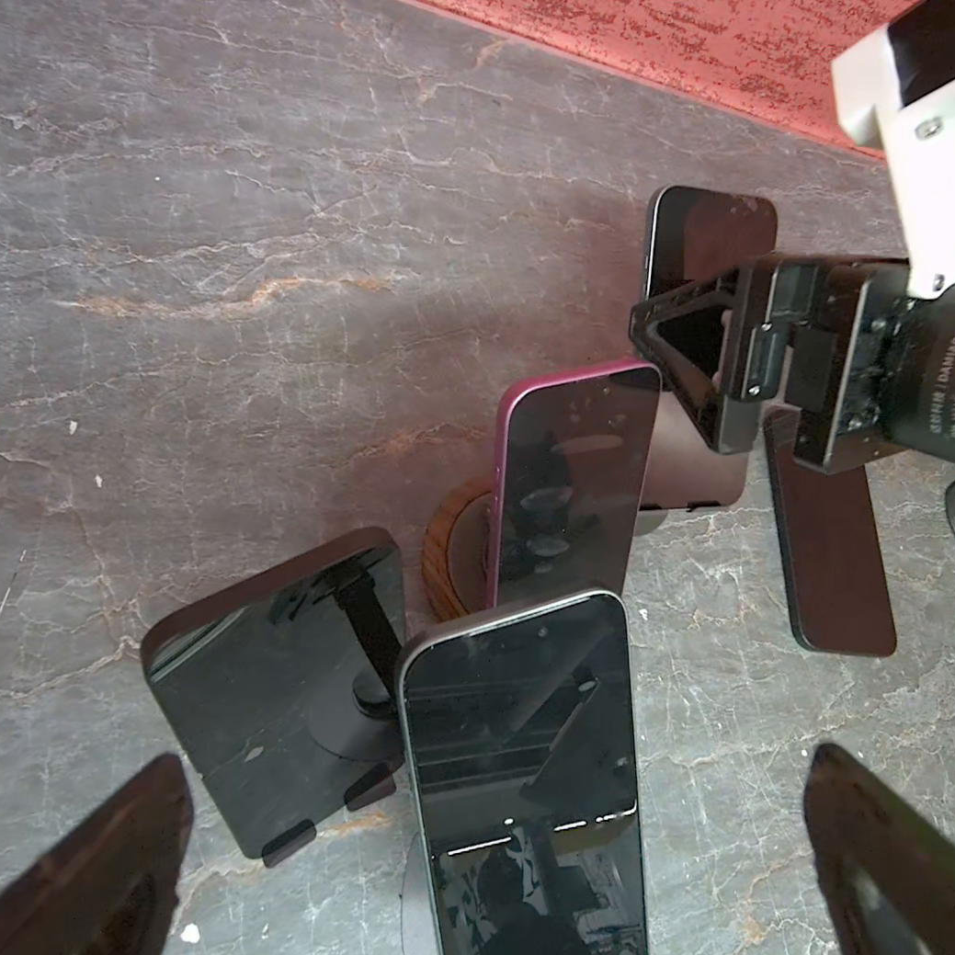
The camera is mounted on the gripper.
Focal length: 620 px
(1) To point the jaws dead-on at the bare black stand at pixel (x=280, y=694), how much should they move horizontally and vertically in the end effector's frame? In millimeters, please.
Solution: left: 65 mm; down: 65 mm
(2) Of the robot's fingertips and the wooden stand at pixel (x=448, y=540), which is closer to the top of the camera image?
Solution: the wooden stand at pixel (x=448, y=540)
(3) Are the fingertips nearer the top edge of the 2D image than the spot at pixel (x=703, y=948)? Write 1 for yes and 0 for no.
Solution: 1
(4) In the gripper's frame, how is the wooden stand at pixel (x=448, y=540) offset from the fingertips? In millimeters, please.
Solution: left: 23 mm; down: 105 mm; forward: 203 mm
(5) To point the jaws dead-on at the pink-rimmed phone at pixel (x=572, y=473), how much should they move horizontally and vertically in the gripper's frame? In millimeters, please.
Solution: right: 31 mm; down: 35 mm
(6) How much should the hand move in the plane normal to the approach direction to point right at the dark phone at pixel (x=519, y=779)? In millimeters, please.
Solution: right: 8 mm; down: 83 mm
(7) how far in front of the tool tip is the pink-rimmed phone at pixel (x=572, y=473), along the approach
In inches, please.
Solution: approximately 5.8 in
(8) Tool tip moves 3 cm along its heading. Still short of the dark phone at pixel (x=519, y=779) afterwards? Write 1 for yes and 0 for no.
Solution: 1
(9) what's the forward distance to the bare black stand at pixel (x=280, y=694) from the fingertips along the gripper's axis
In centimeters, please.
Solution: approximately 7.6 cm
